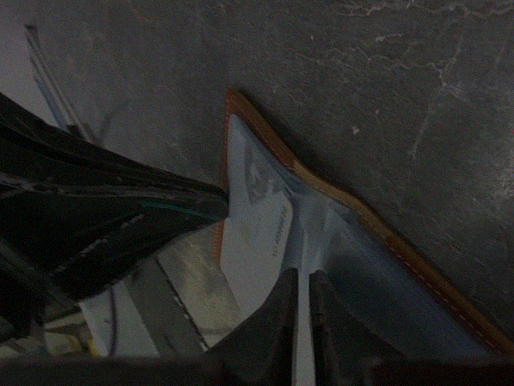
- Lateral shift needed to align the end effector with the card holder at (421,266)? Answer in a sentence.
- Taken left-right from the claw, the card holder at (421,266) is located 1.3 inches to the right.
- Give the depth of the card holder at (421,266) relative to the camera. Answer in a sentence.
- The card holder at (421,266) appears at a camera distance of 4.8 inches.
